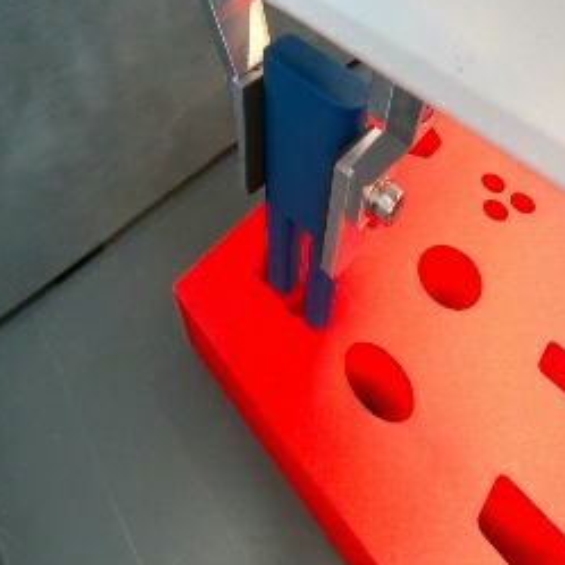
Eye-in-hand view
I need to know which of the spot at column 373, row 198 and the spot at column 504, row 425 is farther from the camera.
spot at column 504, row 425

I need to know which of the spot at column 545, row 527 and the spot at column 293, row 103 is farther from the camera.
spot at column 545, row 527

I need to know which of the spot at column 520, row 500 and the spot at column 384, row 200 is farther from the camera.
spot at column 520, row 500

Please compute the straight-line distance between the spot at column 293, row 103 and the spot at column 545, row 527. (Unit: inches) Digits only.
6.5

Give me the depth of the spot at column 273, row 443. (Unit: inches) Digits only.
7.3

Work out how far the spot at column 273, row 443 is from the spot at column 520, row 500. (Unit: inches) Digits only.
4.4

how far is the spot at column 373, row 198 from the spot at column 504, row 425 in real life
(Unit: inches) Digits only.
4.6

